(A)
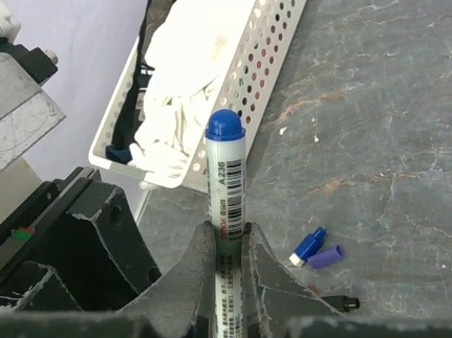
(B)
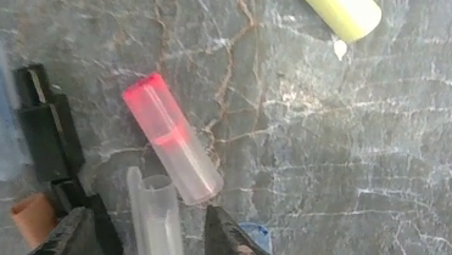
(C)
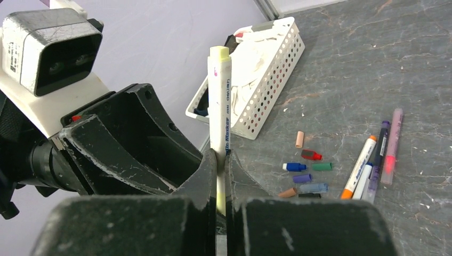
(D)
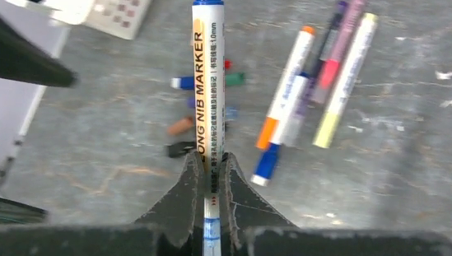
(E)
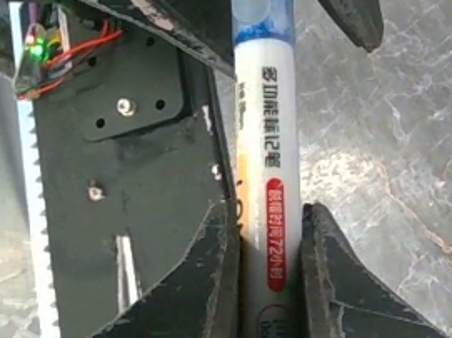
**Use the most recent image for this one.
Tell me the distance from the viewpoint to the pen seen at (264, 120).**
126mm

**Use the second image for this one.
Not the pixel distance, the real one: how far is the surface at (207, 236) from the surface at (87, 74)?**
59mm

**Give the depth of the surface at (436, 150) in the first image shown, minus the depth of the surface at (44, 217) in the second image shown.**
215mm

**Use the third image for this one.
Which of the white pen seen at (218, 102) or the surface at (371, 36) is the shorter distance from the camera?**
The white pen seen at (218, 102)

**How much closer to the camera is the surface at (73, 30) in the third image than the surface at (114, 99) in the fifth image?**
304mm

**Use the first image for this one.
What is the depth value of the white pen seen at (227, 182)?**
130mm

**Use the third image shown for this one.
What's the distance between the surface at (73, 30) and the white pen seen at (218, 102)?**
92mm

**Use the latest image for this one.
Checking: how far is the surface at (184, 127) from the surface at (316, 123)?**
79mm

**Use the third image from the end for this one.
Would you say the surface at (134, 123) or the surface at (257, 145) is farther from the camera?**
The surface at (257, 145)

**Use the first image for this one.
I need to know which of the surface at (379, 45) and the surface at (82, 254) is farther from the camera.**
The surface at (379, 45)

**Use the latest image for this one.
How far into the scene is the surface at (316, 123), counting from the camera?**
390mm

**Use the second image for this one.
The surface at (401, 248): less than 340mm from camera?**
Yes

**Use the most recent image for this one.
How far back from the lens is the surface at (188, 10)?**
149mm

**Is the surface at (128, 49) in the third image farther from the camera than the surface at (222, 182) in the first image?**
Yes

